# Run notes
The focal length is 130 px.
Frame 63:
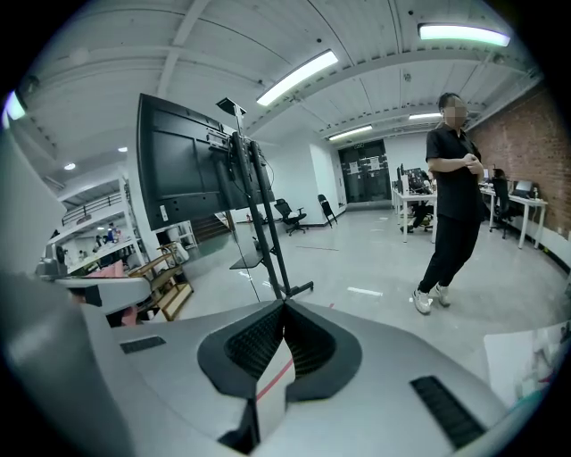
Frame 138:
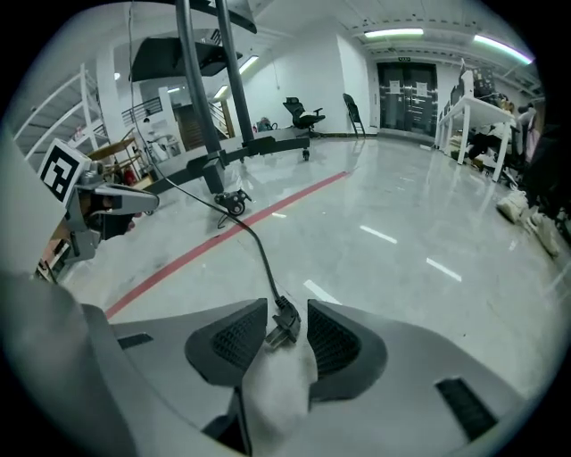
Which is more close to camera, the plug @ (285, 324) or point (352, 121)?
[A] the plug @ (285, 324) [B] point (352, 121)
A
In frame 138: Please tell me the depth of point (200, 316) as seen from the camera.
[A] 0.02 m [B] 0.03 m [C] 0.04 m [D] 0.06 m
D
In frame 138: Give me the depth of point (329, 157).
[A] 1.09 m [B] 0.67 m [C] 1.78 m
B
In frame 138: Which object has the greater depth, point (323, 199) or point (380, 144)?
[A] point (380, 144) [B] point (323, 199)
A
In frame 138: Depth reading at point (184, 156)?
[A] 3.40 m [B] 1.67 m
B
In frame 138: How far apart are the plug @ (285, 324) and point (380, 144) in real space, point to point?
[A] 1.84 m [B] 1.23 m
A
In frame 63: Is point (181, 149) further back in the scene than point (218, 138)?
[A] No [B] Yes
A
